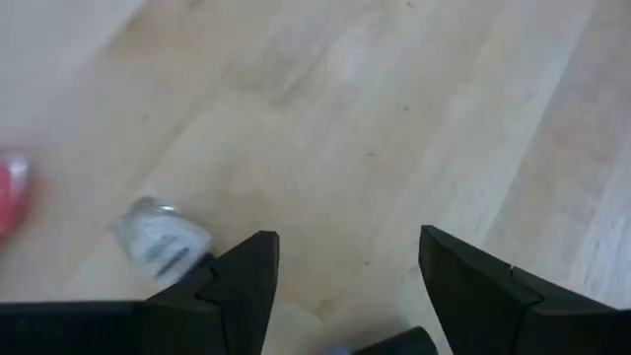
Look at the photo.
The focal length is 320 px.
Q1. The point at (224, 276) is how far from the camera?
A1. About 6.9 centimetres.

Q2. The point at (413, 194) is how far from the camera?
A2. About 14.7 centimetres.

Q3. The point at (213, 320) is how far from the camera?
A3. About 5.6 centimetres.

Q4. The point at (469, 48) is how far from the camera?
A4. About 16.4 centimetres.

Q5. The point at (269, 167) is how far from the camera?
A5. About 13.8 centimetres.

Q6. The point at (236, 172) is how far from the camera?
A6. About 13.5 centimetres.

